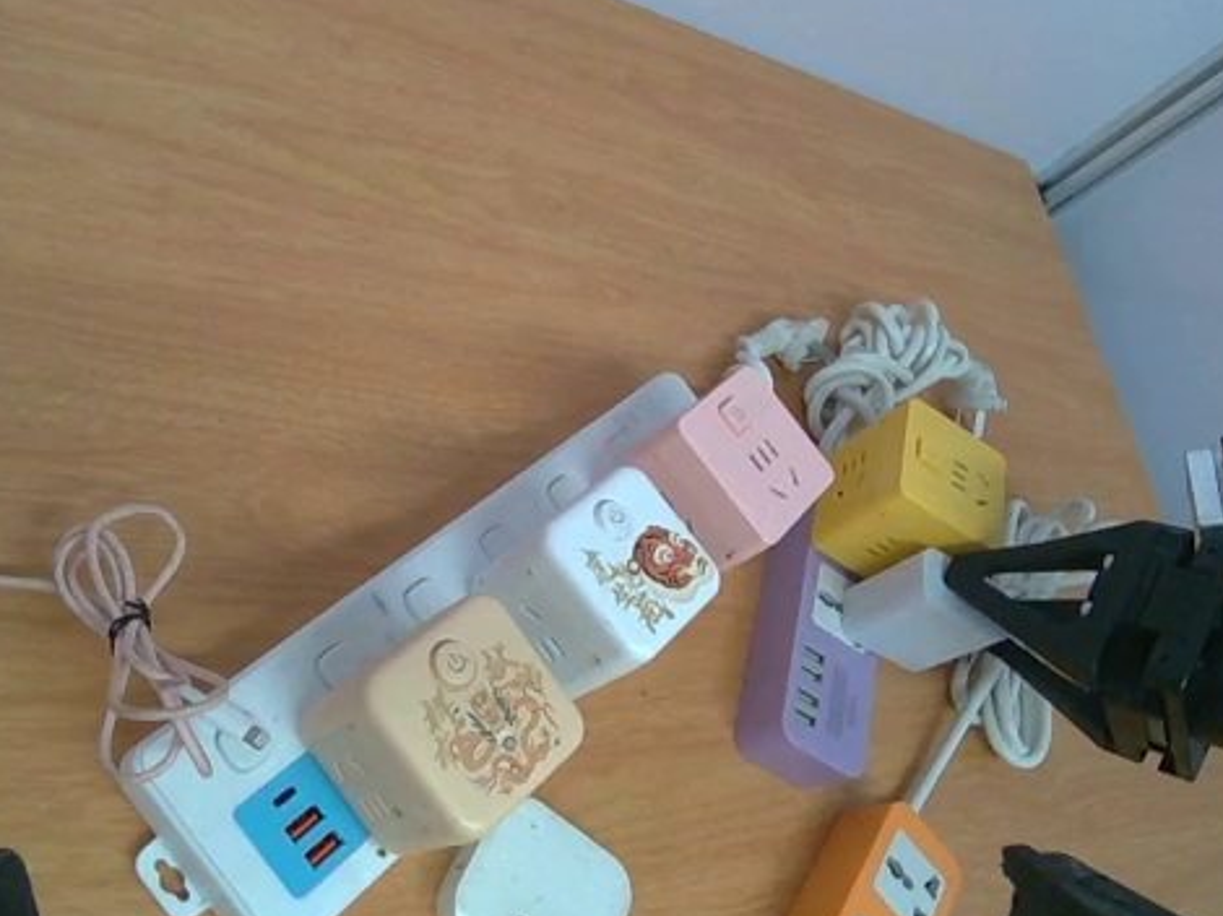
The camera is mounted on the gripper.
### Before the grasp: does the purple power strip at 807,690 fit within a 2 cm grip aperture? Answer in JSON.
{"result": false}

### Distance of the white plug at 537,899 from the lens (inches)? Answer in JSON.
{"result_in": 14.1}

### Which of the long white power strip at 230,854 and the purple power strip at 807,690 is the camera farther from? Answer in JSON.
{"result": "purple power strip"}

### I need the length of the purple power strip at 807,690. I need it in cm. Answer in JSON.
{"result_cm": 10.4}

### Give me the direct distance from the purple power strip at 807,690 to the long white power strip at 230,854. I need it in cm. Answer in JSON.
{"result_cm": 25.7}

